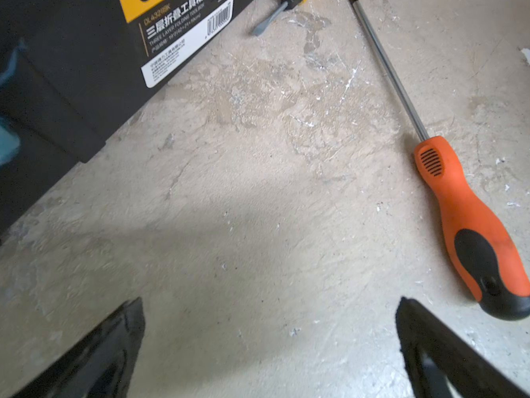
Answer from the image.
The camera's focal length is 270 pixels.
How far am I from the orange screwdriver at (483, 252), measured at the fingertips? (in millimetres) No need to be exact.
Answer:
134 mm.
